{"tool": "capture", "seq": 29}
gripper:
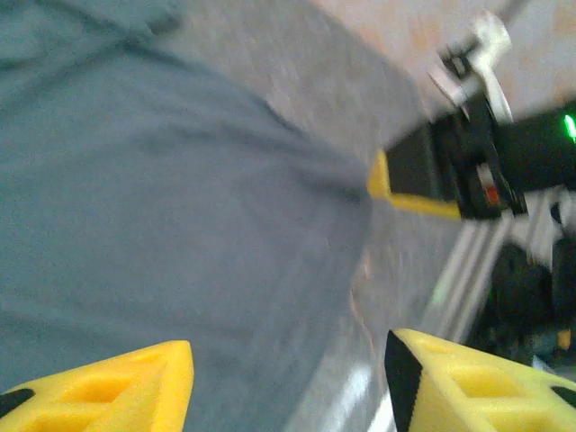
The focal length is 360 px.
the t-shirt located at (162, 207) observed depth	32.9cm
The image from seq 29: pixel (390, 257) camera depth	38.3cm
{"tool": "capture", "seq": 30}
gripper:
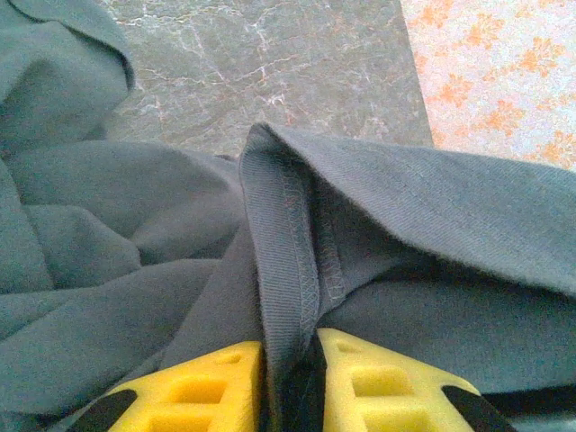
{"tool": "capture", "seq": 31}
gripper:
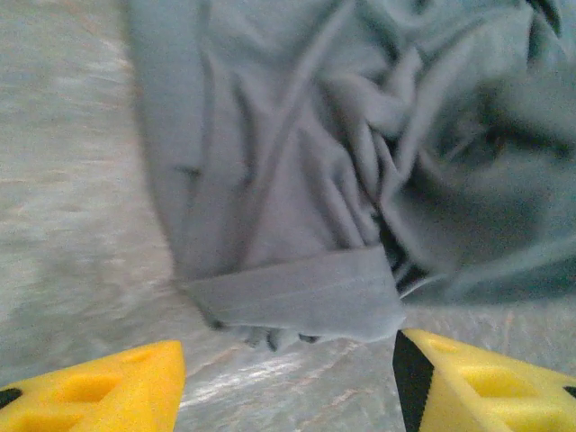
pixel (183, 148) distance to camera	16.7cm
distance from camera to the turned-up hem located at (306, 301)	16.6cm
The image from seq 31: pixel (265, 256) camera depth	16.3cm
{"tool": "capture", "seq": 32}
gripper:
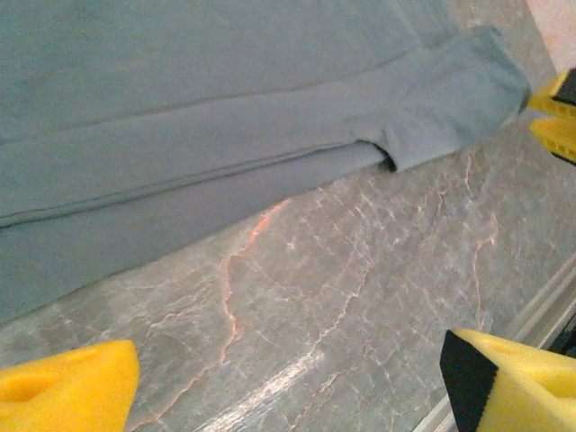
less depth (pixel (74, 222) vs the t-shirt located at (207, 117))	pixel (74, 222)
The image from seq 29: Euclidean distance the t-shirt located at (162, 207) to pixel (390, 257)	24.0cm
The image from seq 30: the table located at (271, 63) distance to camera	35.2cm
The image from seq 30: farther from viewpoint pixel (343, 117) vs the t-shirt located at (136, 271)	pixel (343, 117)
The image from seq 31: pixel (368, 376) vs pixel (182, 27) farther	pixel (368, 376)
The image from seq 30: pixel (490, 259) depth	7.9cm
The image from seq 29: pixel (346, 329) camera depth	33.0cm
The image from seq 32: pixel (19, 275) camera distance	16.0cm
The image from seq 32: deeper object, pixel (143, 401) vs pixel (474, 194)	pixel (474, 194)
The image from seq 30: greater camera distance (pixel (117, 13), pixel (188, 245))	pixel (117, 13)
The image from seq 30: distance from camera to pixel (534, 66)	52.8cm
